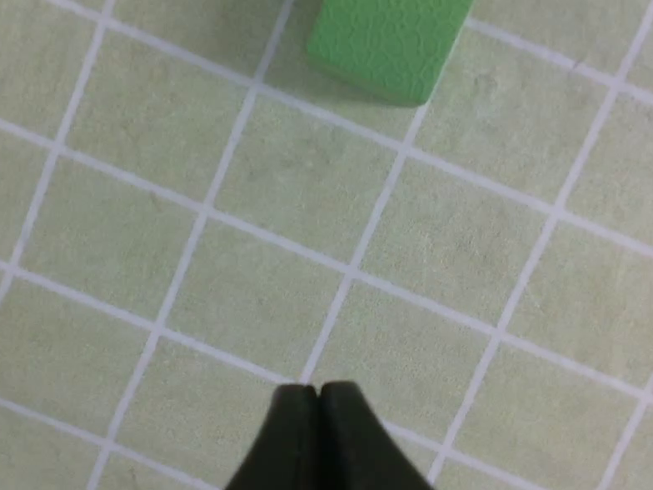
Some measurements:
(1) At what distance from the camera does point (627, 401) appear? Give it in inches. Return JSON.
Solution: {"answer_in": 9.5}
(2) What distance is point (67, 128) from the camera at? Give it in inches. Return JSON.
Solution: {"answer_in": 9.0}
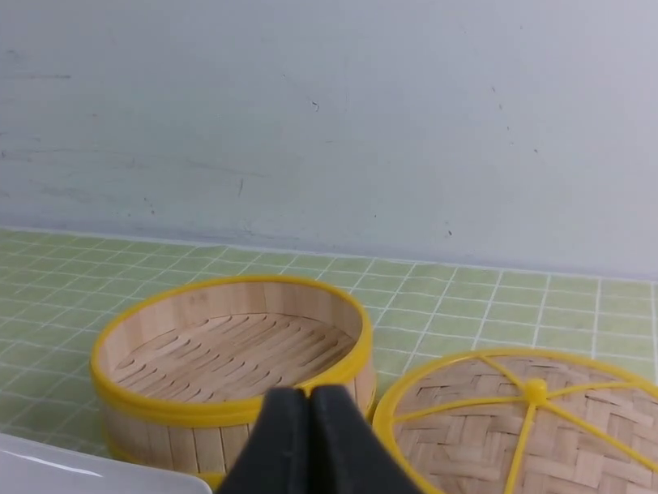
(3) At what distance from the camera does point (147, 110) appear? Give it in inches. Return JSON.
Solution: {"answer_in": 36.1}
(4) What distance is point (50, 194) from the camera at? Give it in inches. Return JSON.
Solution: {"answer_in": 40.5}
